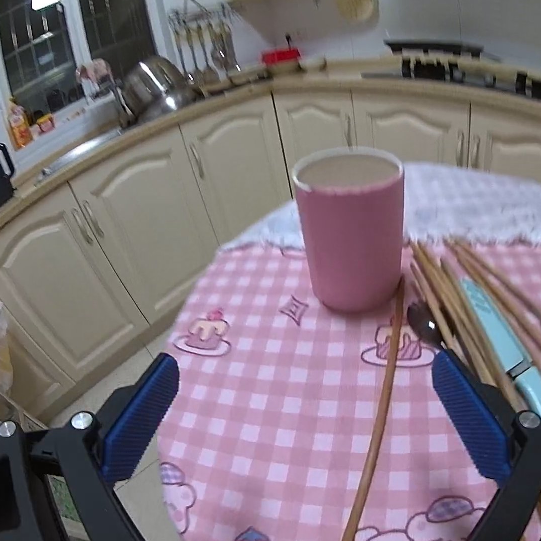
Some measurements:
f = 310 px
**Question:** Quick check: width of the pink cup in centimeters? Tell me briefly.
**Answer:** Looks like 7.4 cm.

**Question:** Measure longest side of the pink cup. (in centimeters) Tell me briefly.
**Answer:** Around 13.5 cm long.

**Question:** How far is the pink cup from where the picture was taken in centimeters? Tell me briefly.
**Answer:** The depth is 18.5 cm.

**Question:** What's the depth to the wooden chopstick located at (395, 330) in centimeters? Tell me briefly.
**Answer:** The camera is 23.0 cm from the wooden chopstick located at (395, 330).

